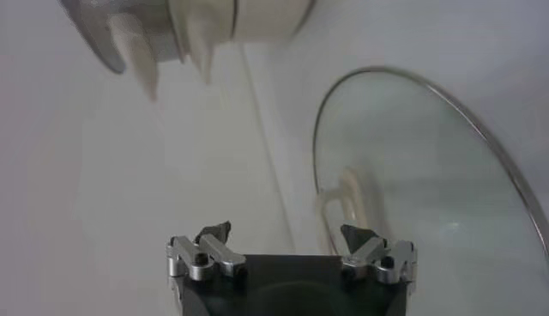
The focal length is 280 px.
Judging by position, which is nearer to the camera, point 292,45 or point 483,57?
point 483,57

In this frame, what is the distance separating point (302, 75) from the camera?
378 millimetres

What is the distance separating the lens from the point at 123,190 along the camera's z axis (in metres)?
0.571

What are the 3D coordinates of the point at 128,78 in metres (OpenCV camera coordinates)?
(-0.304, -0.166, 0.578)

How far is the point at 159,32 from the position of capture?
244 mm

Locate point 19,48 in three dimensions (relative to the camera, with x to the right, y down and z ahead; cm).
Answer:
(-48.4, -20.8, 52.8)

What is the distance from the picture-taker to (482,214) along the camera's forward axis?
0.621 feet

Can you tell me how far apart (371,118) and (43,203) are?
0.616 meters

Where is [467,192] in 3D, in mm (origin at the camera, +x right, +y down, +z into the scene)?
(134, 23, 195)

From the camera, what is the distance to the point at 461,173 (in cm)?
19.5

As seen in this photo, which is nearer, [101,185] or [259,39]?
[259,39]

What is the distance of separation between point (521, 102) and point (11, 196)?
29.20 inches

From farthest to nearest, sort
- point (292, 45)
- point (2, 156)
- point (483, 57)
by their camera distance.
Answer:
point (2, 156), point (292, 45), point (483, 57)

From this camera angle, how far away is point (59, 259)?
0.543 meters

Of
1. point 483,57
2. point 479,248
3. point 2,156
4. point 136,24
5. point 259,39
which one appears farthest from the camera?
point 2,156

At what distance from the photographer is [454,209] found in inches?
8.24

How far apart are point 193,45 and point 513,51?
9.22 inches

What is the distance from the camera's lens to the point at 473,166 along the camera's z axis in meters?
0.186

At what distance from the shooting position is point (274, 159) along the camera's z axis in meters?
0.615

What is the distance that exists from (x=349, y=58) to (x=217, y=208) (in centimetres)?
44.3

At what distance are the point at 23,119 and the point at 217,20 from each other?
512 mm

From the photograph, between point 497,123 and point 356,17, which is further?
point 356,17

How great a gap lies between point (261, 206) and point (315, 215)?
0.673ft
